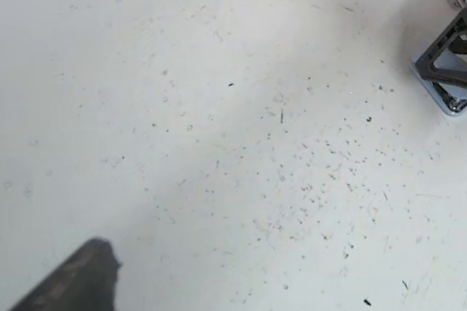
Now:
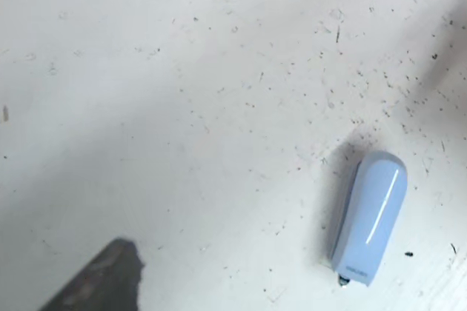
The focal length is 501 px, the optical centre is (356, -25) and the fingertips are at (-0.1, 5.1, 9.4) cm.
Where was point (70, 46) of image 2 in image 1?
[42, 168]
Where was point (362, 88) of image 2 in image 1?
[308, 158]
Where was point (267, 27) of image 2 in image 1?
[218, 120]
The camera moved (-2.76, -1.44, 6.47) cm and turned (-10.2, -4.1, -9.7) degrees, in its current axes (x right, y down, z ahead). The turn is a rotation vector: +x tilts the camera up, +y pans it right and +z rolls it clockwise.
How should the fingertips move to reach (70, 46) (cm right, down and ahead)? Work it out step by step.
In image 1: (42, 168)
Lens distortion: small, but non-square pixels can throw off triangulation
Depth ≈ 28.7 cm
Right of the camera ≈ -16.4 cm
Down from the camera ≈ 3.8 cm
From the fingertips = (right, down, depth) − fingertips = (-16.4, 3.8, 28.7) − (-0.1, 5.1, 9.4) = (-16.3, -1.3, 19.3) cm
Would closing now pinch that exact spot? no
